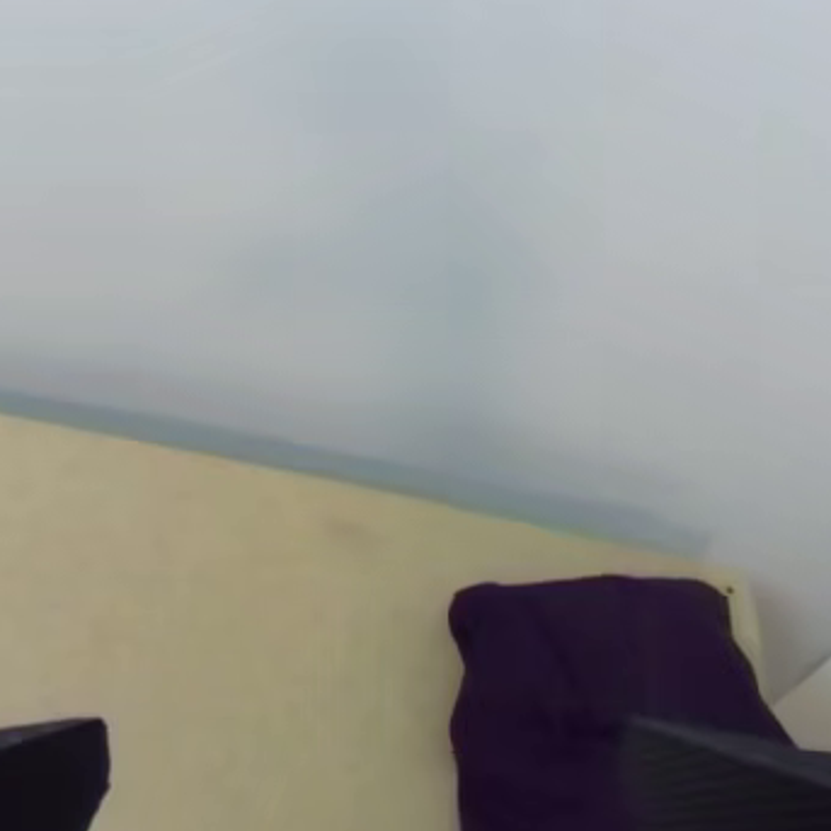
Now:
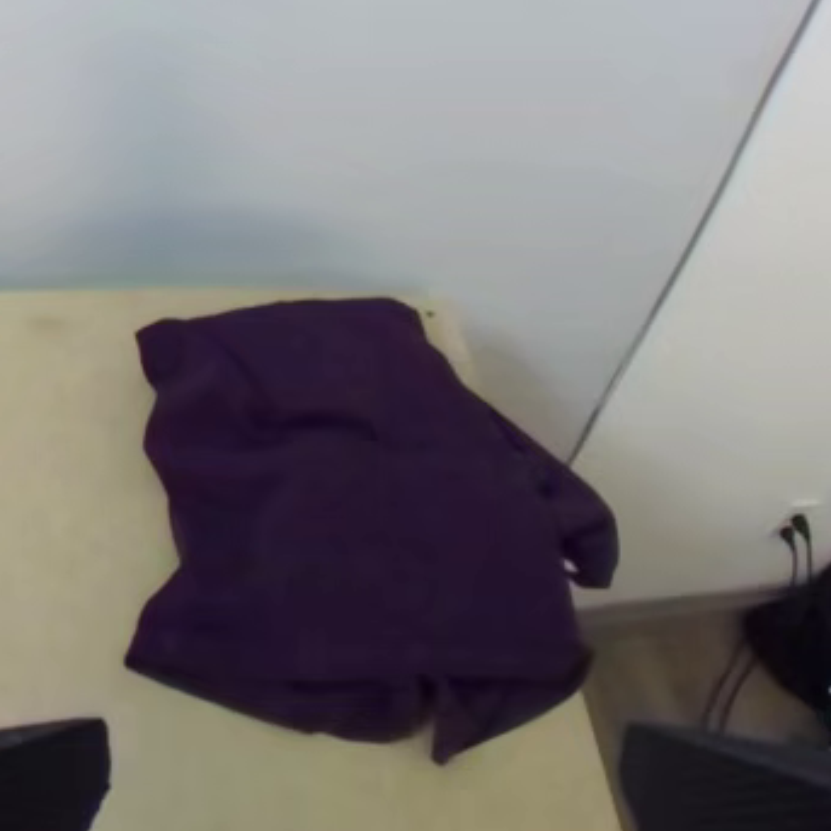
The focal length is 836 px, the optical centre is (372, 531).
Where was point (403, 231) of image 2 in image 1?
[713, 478]
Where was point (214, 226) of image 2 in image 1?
[529, 438]
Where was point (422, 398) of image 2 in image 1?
[727, 721]
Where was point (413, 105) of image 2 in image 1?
[766, 364]
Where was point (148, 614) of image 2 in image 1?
out of view
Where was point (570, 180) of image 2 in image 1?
out of view
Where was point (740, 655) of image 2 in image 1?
out of view
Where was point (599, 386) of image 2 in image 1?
out of view
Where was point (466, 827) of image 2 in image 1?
out of view
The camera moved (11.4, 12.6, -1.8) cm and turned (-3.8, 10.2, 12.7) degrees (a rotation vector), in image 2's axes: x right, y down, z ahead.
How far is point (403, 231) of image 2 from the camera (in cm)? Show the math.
Match in image 1: (713, 478)
Lens distortion: too large to triangulate
Estimated depth ≈ 68.8 cm
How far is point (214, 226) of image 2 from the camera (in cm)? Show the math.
Match in image 1: (529, 438)
Lens distortion: too large to triangulate
Estimated depth ≈ 64.0 cm
